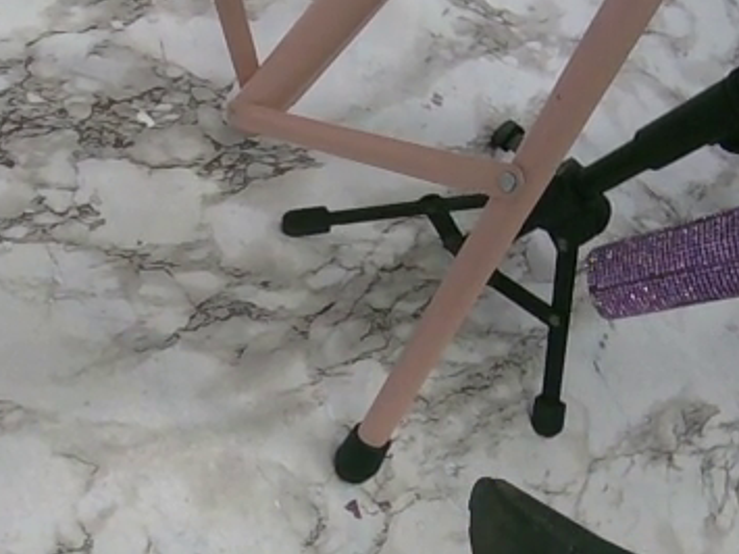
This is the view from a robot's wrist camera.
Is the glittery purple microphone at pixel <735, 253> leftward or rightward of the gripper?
right

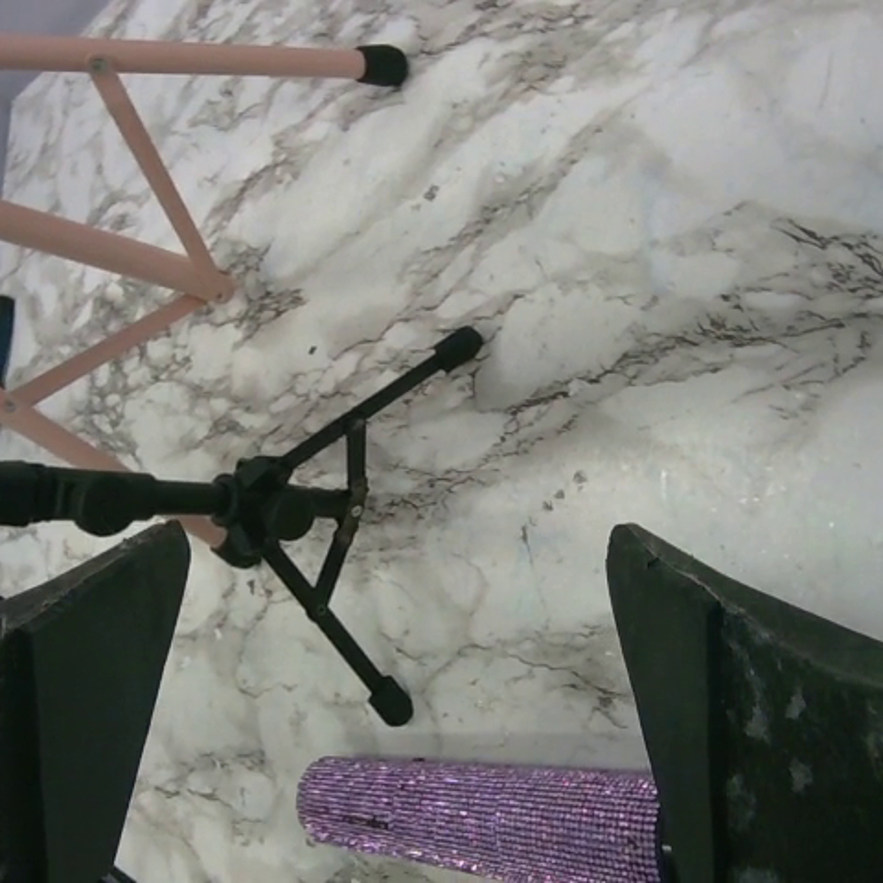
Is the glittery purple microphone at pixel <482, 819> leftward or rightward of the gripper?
right

